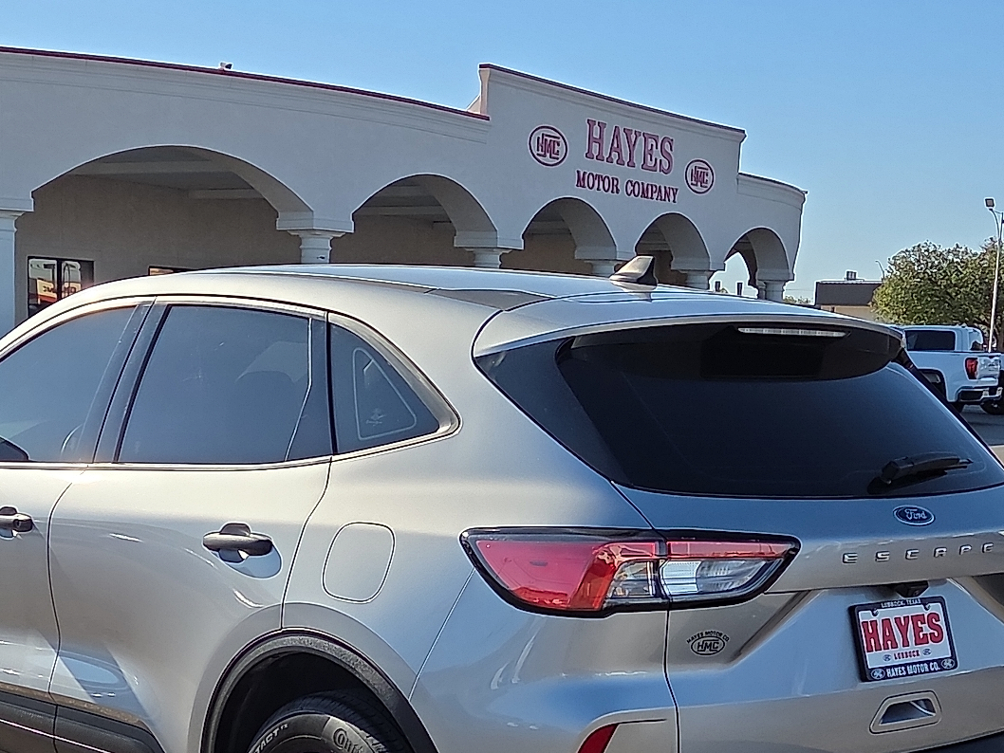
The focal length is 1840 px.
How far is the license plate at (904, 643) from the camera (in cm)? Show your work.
Edges: (858, 646), (951, 633)
Physical size: about 19.3 cm
Size in the image = sqrt((951 - 858)^2 + (646 - 633)^2) = 94 px
Distance = focal length * physical size / size in the image = 1840 * 19.3 / 94 = 377.8 cm
